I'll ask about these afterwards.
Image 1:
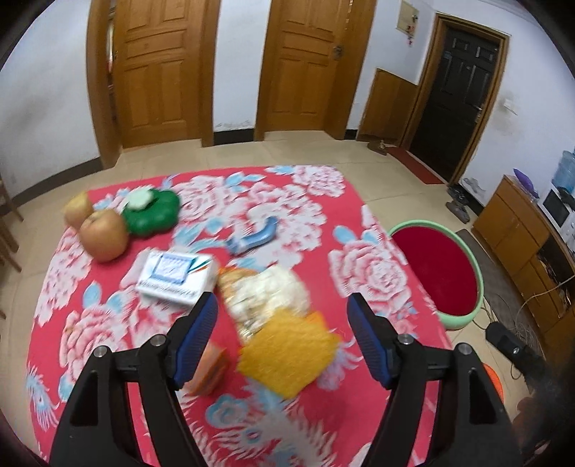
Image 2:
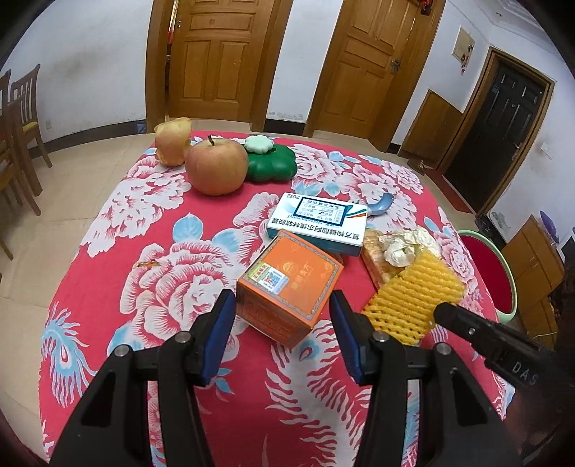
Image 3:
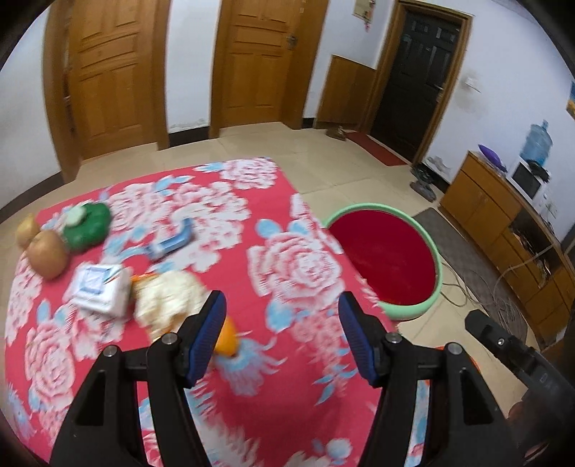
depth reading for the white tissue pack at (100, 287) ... 15.9 centimeters
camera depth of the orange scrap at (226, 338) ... 17.3 centimeters
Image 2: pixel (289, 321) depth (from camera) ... 10.3 centimeters
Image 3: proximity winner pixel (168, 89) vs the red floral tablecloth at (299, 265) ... The red floral tablecloth at (299, 265)
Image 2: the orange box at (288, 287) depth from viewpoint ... 10.6 centimeters
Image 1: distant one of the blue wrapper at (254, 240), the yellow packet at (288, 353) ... The blue wrapper
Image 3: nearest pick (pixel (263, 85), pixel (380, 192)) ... Pixel (380, 192)
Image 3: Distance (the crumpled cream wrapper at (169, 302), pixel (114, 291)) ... 7.0 centimeters
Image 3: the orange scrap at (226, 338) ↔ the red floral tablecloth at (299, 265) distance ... 12.9 centimeters
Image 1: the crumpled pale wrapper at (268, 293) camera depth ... 17.0 centimeters
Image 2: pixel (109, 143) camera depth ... 122.9 centimeters
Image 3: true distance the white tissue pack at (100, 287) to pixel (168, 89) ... 165.9 centimeters
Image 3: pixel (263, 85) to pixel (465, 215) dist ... 214.7 centimeters
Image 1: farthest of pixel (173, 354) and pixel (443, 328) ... Pixel (443, 328)
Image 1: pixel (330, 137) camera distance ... 214.5 centimeters
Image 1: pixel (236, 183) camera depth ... 37.2 centimeters
